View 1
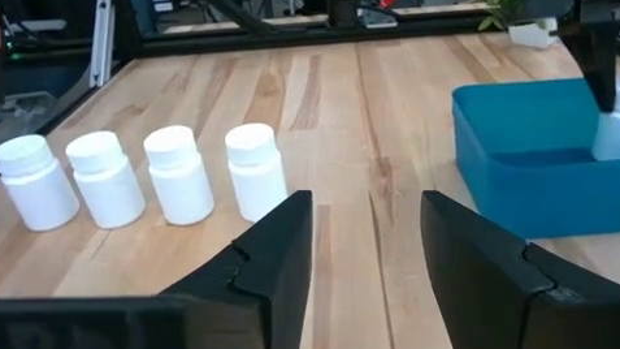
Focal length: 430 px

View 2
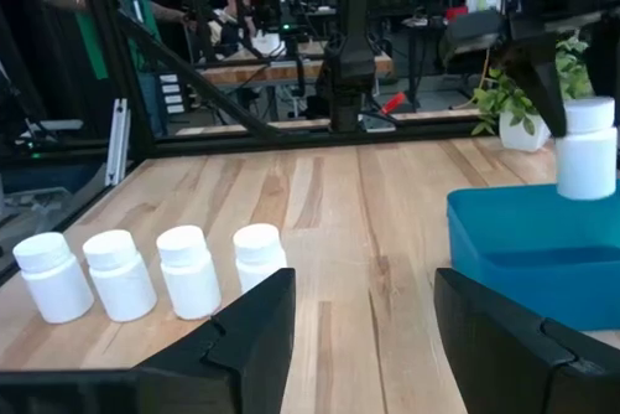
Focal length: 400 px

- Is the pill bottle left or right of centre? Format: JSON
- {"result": "left"}
